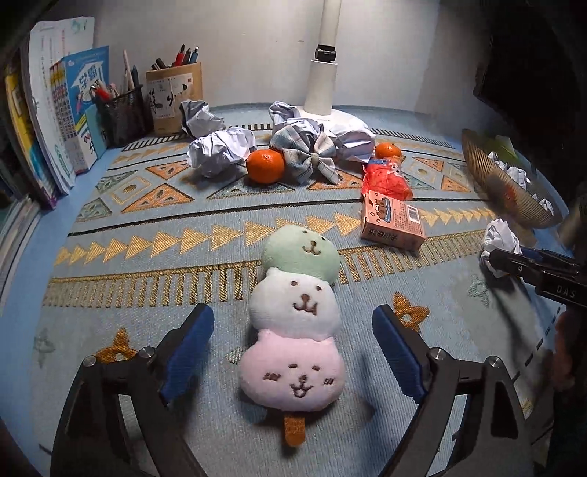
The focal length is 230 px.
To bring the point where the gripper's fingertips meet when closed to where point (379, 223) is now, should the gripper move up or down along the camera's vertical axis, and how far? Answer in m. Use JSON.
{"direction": "up", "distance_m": 0.052}

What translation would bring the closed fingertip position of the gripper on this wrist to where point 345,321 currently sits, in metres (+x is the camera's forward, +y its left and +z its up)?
(0.009, -0.036, -0.016)

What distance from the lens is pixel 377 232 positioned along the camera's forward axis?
17.8cm

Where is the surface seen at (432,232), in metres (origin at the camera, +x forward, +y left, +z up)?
(0.202, -0.147, 0.013)

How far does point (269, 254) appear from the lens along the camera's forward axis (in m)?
0.134

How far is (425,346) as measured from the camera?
73 mm

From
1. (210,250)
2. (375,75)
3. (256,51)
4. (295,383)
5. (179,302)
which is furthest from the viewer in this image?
(375,75)

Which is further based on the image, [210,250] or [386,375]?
[210,250]

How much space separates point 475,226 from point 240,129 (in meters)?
0.317

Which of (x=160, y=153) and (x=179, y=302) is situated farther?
(x=160, y=153)

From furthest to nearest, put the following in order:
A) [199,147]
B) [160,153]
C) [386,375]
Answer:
[160,153] > [199,147] > [386,375]

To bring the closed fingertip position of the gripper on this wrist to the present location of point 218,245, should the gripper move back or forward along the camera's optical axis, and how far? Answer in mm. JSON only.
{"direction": "forward", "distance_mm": 42}

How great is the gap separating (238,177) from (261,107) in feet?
0.826

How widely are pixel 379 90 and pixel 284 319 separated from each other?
512mm

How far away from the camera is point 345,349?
5.00 inches

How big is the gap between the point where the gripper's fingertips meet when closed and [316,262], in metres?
0.029

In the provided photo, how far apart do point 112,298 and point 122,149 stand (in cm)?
29.8

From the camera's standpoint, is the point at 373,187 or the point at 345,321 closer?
the point at 345,321

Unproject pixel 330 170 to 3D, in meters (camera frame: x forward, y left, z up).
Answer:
(0.231, -0.042, 0.080)

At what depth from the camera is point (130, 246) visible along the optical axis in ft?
0.536

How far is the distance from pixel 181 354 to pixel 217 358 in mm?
51

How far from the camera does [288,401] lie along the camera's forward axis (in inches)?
3.20

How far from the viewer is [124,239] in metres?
0.167

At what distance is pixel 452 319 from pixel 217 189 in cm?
24.8

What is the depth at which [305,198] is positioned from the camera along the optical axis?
0.217 m

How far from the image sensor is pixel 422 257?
0.589 feet

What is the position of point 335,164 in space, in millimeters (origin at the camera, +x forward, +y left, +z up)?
(266, -55, 101)
